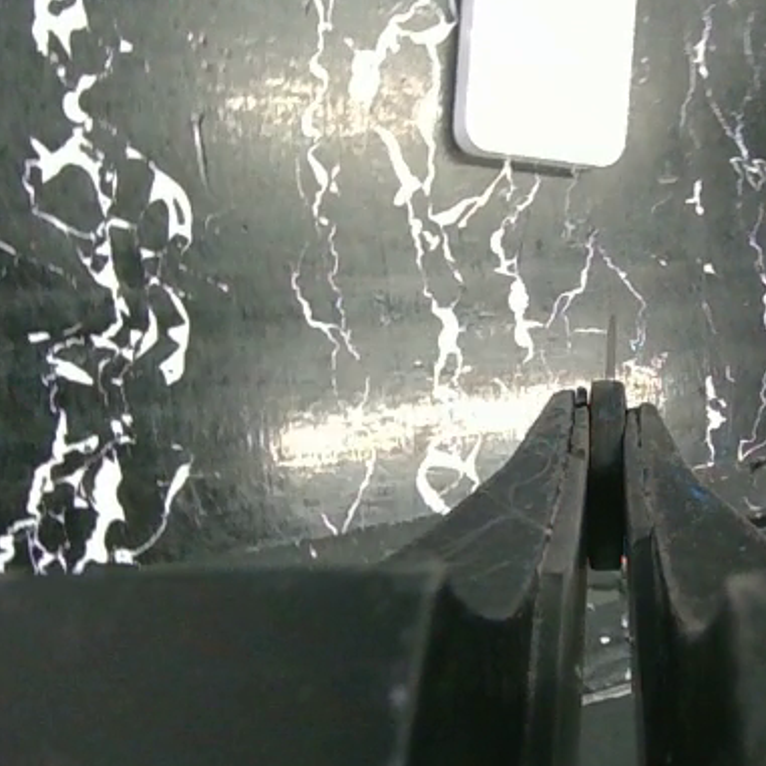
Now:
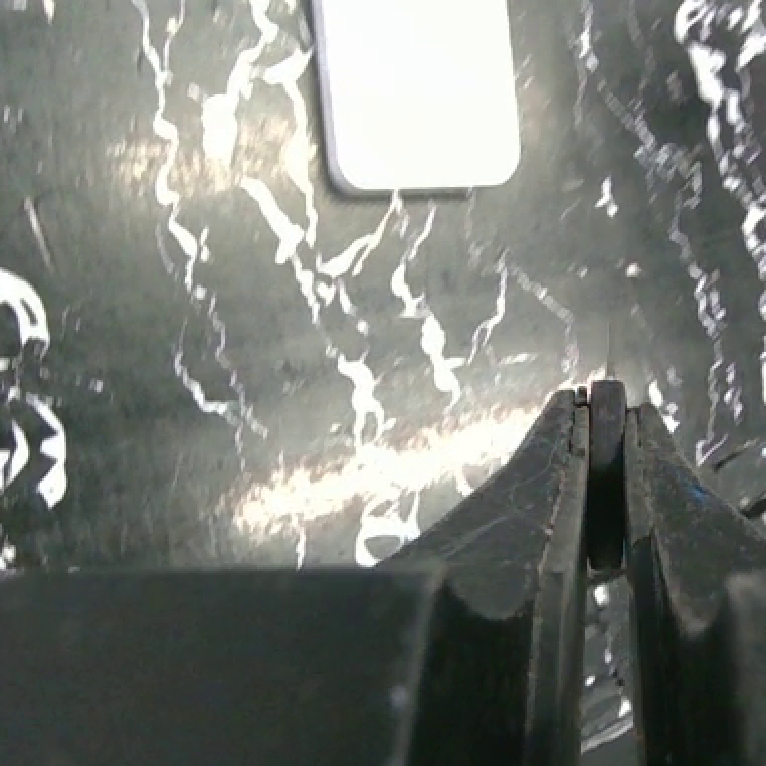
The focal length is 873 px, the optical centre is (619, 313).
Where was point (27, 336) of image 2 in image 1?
[173, 233]
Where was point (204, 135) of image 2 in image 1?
[350, 82]
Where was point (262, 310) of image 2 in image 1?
[373, 245]
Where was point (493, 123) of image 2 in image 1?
[604, 111]
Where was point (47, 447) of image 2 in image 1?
[173, 332]
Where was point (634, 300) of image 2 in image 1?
[705, 296]
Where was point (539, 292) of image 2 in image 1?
[621, 273]
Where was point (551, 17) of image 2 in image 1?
[674, 23]
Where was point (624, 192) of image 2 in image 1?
[713, 194]
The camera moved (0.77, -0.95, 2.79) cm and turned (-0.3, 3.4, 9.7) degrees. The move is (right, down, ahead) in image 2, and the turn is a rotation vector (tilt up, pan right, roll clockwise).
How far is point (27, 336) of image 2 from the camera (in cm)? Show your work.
Same point in image 1: (173, 233)
Lens distortion: too large to triangulate
Depth by eye ~ 28.4 cm
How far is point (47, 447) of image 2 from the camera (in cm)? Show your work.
Same point in image 1: (173, 332)
Lens distortion: too large to triangulate
Depth by eye ~ 28.7 cm
